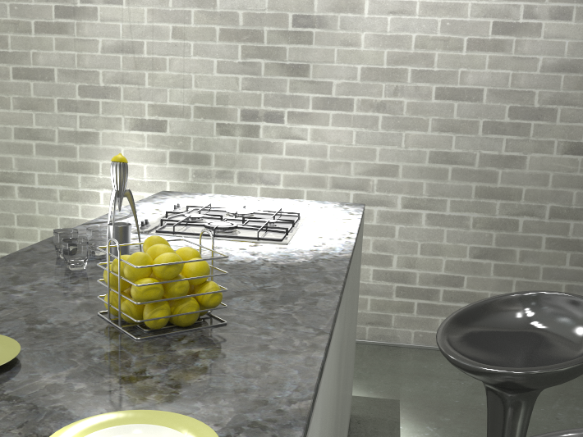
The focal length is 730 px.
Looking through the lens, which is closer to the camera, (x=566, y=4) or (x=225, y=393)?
(x=225, y=393)

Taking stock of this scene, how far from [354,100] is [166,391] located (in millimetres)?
3136

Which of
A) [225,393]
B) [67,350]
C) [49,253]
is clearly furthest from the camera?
[49,253]

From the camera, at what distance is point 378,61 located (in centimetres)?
401

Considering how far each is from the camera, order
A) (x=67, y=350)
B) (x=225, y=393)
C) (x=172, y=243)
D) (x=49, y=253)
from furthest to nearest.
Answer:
(x=172, y=243), (x=49, y=253), (x=67, y=350), (x=225, y=393)

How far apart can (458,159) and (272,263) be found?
91.4 inches

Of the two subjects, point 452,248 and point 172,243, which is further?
point 452,248

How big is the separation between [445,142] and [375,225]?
23.8 inches

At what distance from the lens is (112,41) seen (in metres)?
4.19

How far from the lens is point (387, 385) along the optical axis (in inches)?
144

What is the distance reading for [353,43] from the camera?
158 inches

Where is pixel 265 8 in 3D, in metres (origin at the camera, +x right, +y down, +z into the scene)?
(-0.14, -1.15, 4.05)

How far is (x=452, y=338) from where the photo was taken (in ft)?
6.33

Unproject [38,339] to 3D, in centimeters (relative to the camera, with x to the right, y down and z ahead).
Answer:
(-46, 22, 132)

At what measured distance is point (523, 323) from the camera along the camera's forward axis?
79.9 inches

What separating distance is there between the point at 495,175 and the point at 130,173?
6.87ft

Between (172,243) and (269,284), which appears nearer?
(269,284)

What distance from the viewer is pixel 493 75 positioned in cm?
394

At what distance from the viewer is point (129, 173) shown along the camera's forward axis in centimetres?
431

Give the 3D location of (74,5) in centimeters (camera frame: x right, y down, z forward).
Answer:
(-122, -120, 419)

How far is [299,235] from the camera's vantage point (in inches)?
93.6

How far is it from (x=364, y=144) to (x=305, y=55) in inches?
23.2

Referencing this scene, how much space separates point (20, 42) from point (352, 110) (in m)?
1.95
